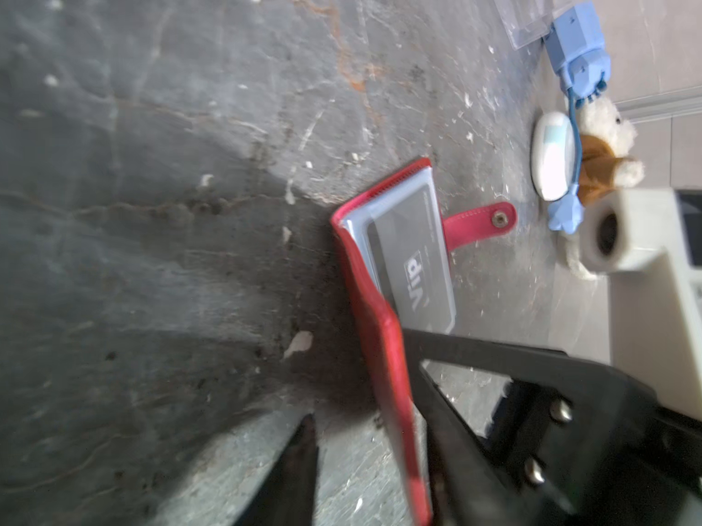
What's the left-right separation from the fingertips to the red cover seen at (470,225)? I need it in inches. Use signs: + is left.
-2.5
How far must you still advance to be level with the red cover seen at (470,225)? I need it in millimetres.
122
